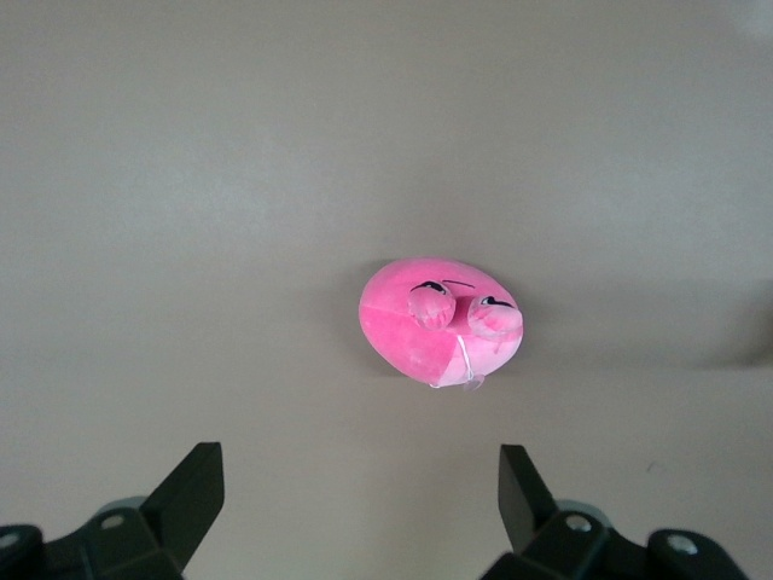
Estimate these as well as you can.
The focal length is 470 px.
The small pale pink plush near (443,323) is roughly 6.4 inches across.
The small pale pink plush near (443,323) appears at a camera distance of 17.0 inches.
